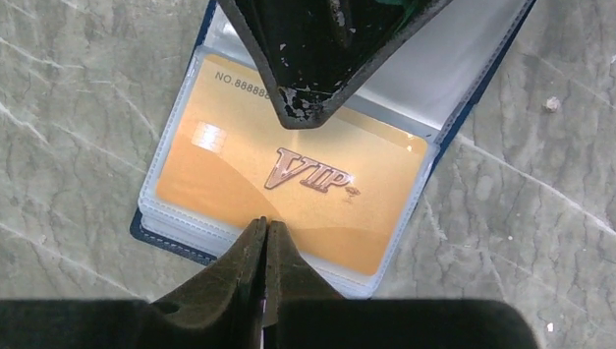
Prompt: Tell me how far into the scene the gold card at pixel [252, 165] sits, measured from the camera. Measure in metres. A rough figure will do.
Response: It's about 0.15 metres away.

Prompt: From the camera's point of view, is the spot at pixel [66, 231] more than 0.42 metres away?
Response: no

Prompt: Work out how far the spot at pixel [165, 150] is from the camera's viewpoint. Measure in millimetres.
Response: That's 146 millimetres.

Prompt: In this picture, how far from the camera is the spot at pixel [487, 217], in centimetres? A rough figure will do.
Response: The depth is 18 centimetres.

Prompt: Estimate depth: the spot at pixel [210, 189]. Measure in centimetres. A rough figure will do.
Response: I'd say 15 centimetres.

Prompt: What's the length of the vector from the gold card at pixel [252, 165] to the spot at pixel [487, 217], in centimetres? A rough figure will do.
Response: I get 10 centimetres.

